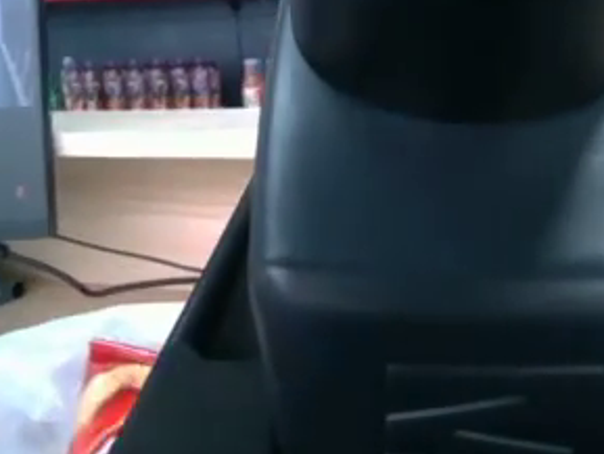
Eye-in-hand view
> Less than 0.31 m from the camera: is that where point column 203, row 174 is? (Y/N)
N
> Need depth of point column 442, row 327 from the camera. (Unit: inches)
Its depth is about 2 in.
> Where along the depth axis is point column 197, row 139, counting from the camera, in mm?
510 mm from the camera.
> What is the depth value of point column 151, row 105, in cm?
178 cm.
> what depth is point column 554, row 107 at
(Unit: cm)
Around 6 cm.
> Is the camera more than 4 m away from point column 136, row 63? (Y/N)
N
